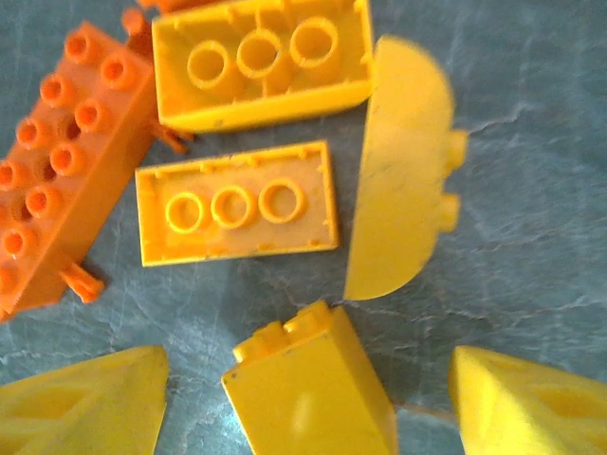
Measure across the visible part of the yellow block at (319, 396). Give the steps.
True size ≈ 4.1 cm
Edges: (244, 435), (373, 369)
Apparent size = √((373 − 244)² + (435 − 369)²) = 145 px
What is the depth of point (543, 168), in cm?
10.9
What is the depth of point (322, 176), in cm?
11.3
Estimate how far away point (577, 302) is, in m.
0.11
